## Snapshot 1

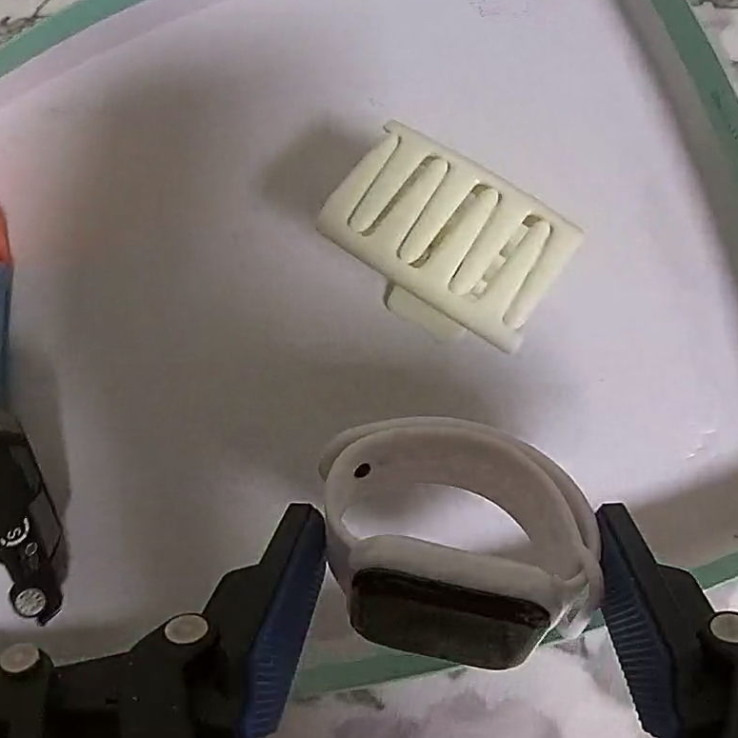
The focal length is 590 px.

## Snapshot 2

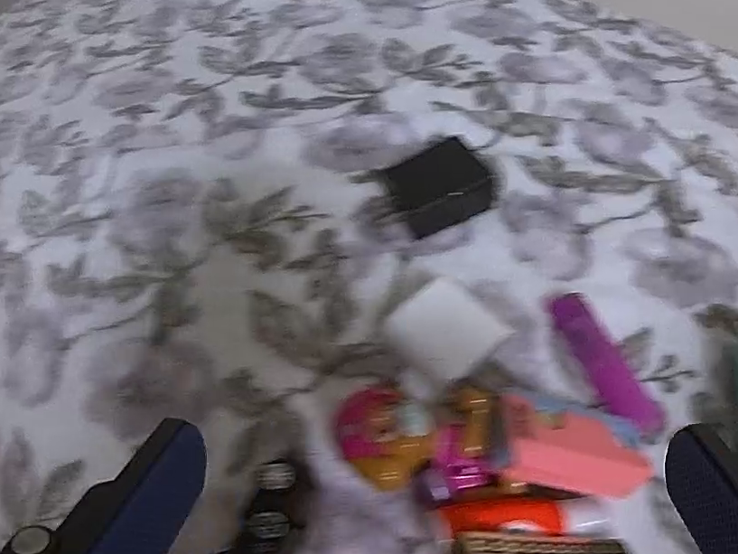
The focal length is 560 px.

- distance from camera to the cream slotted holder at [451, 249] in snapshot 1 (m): 0.116
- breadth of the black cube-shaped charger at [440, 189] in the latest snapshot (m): 0.058
